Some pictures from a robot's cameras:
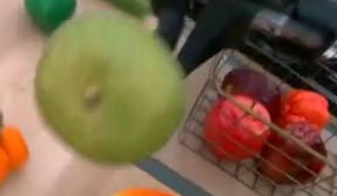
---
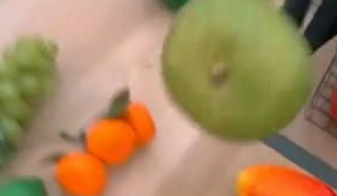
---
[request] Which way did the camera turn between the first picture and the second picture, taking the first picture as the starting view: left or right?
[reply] left
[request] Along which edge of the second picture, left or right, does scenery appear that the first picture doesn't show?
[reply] left
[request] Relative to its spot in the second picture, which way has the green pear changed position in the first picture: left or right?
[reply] left
